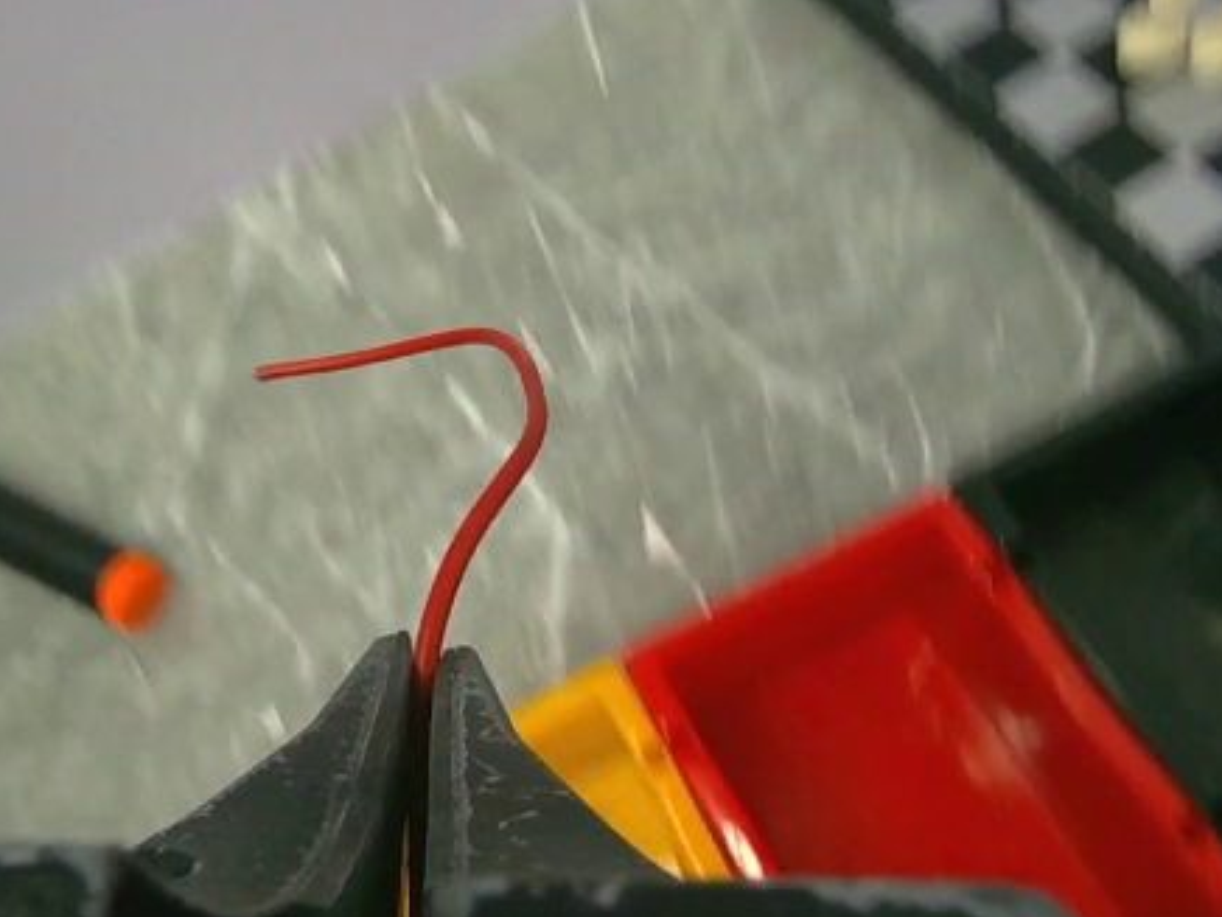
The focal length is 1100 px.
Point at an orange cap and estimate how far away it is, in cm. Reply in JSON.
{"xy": [130, 584], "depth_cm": 47.0}
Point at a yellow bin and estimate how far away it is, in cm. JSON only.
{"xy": [592, 727], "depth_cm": 37.2}
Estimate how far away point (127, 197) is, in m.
0.554
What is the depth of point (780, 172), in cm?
50.6
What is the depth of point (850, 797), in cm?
39.7
